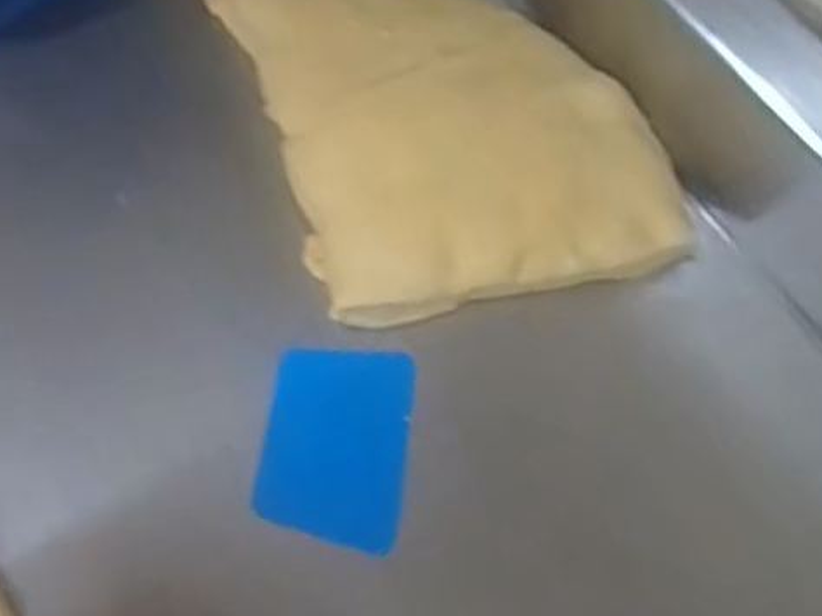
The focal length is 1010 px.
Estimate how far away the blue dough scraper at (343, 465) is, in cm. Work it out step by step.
Edge pixels: (335, 349), (335, 545)
Physical size ≈ 12.5 cm
Size in pixels = 545 - 349 = 196 px
Depth = focal length × physical size / size in pixels = 1010 × 12.5 / 196 = 64.4 cm
